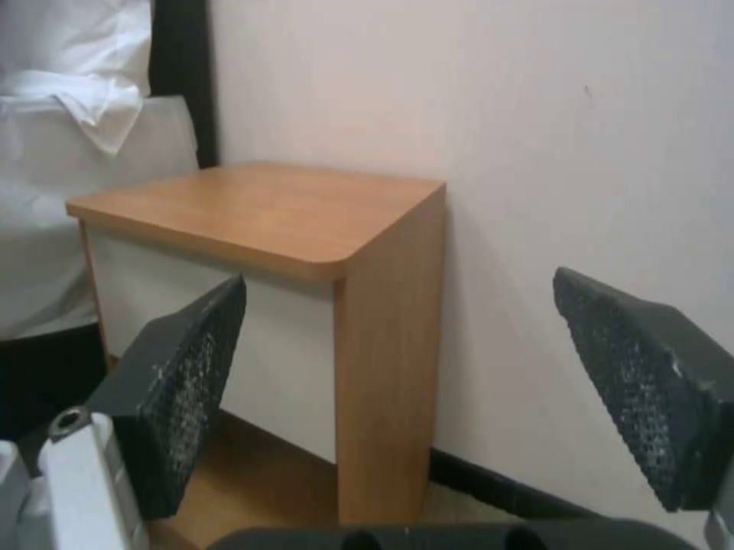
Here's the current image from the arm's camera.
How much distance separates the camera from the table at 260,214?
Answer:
about 0.423 m
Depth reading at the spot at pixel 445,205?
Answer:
about 0.591 m
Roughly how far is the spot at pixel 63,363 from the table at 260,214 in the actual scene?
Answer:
about 0.418 m
